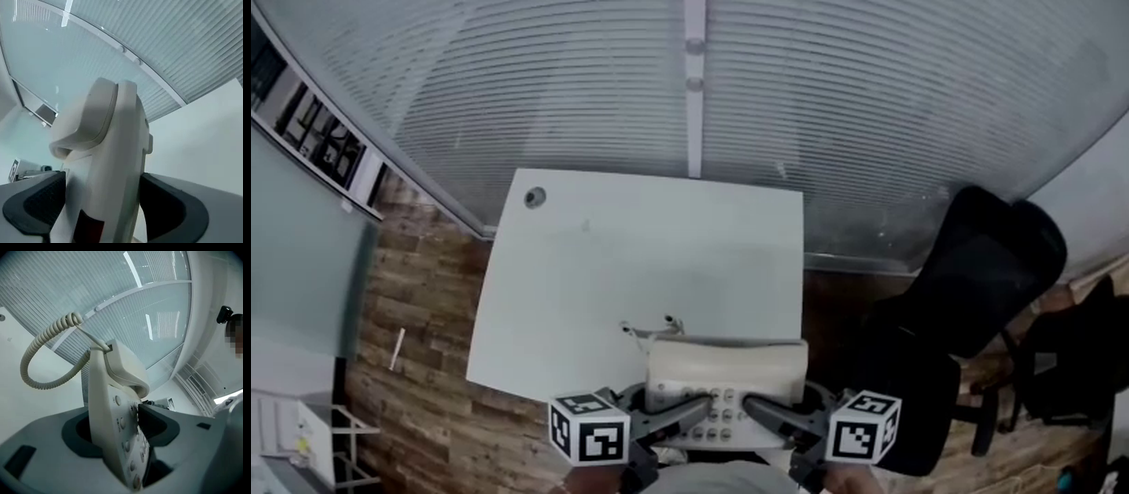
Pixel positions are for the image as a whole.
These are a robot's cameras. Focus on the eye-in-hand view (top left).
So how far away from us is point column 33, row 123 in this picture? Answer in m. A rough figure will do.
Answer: 1.65 m
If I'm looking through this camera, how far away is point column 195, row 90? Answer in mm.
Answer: 505 mm
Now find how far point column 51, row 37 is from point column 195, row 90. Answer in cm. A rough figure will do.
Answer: 85 cm
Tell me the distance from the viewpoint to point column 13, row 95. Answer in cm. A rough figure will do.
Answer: 132 cm
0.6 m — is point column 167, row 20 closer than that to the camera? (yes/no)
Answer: yes
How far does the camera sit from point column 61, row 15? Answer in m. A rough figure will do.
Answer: 0.38 m
